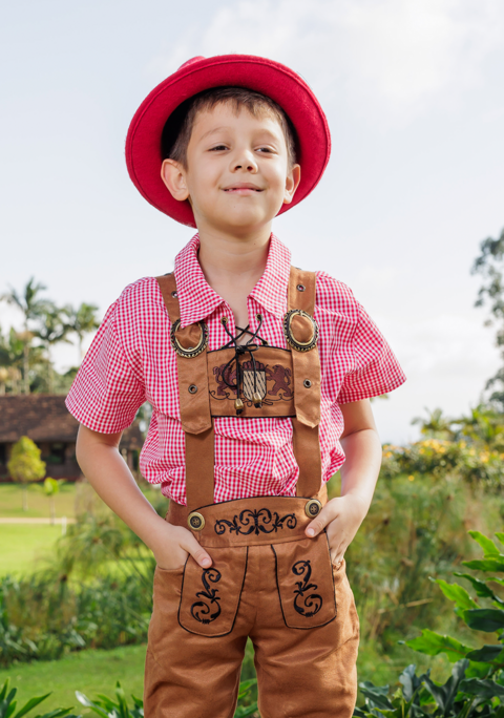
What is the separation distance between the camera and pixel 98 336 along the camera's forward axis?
1.58 metres

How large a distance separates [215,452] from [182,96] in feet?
2.87

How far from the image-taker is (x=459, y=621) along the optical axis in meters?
4.50

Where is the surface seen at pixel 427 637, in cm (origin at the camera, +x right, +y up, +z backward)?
(61, -97, -213)

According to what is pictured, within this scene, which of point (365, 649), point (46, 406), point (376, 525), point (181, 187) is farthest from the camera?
point (46, 406)

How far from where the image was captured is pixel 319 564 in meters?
1.30

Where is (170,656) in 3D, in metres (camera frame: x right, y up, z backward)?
(-0.18, -0.64, -1.31)

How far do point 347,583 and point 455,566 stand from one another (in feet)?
11.6

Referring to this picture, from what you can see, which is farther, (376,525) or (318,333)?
(376,525)

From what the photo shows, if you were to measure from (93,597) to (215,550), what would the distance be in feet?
14.4

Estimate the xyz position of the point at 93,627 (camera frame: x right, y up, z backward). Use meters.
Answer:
(-1.31, -2.23, -5.07)

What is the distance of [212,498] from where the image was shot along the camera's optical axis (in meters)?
1.30

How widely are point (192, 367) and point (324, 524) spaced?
1.46ft

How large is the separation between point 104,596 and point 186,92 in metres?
4.61

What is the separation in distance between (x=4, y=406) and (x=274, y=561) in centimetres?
2740

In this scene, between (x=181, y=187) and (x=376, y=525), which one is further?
(x=376, y=525)

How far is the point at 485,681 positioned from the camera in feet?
6.21

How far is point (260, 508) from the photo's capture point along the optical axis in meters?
1.29

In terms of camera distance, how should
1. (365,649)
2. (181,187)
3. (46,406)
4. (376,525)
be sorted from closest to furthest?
(181,187), (365,649), (376,525), (46,406)

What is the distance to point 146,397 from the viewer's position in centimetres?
150

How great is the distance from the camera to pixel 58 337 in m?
38.3

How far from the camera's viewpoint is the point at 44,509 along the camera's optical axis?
18.6 metres
